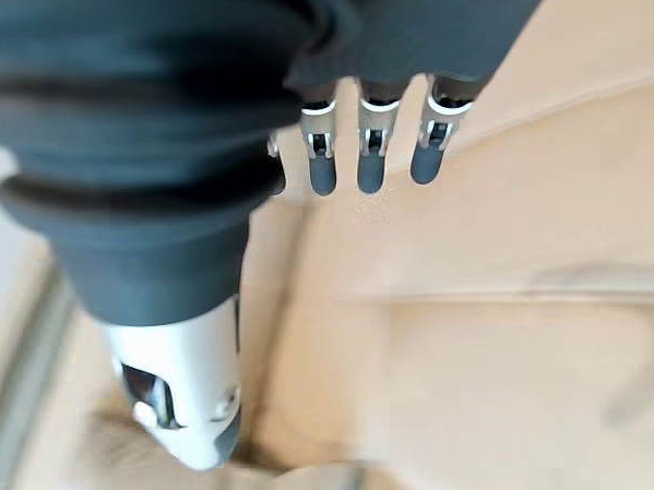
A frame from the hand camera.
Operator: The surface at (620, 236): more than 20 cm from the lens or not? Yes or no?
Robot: Yes
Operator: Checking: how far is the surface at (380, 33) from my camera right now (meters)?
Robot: 0.068 m
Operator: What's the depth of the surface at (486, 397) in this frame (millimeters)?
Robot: 322 mm
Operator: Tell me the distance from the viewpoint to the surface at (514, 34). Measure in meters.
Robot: 0.075 m
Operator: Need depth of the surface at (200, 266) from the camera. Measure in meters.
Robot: 0.064 m
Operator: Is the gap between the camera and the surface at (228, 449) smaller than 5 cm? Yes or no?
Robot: No
